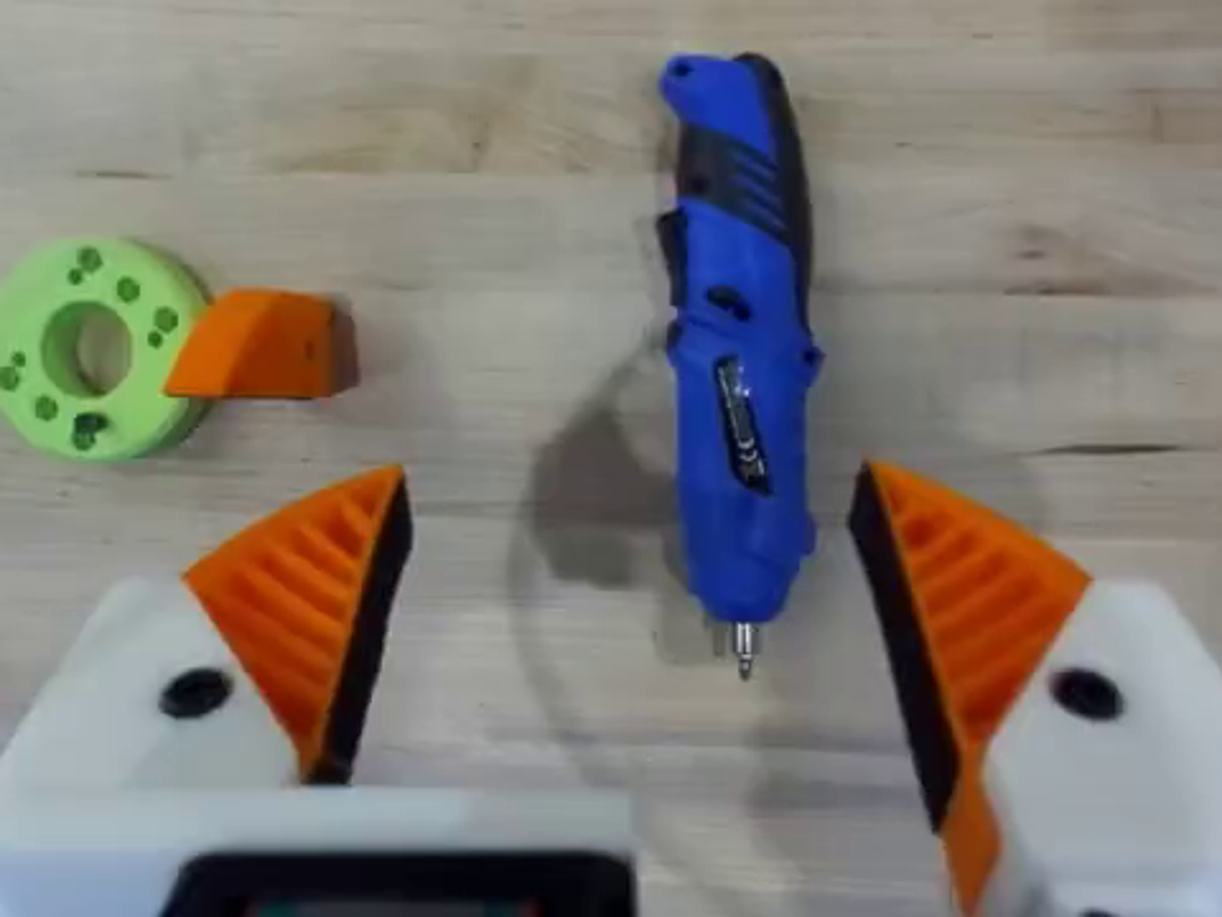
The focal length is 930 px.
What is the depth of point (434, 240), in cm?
37.0
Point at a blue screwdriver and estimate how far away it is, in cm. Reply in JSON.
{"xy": [739, 332], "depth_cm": 32.2}
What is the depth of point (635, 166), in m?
0.363
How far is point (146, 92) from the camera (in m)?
0.375
